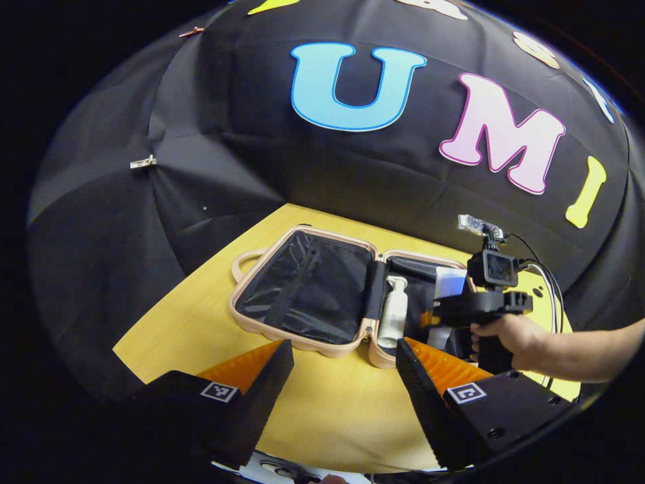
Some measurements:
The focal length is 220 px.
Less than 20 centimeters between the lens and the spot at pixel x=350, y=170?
No
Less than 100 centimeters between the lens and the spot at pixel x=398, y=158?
Yes
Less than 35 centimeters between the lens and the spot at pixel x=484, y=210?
No
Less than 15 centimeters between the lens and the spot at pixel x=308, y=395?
No
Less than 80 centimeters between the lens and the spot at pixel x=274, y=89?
Yes
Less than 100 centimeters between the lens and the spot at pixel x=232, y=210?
Yes
